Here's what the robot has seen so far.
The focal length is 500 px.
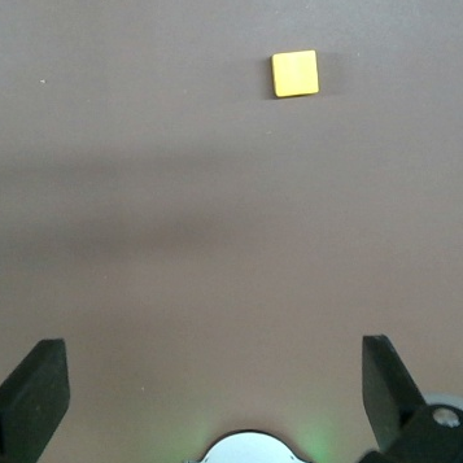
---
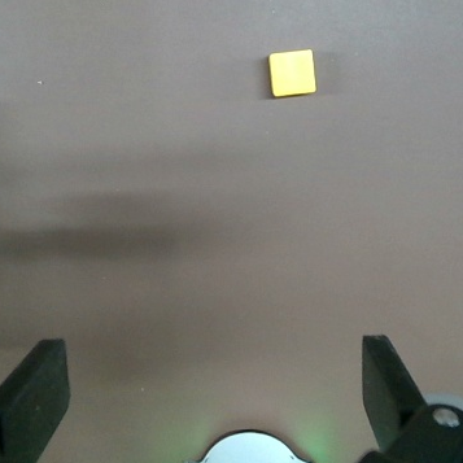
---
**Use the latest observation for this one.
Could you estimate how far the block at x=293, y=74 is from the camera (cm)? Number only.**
59.8

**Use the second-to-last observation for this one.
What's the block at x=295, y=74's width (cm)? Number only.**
5.2

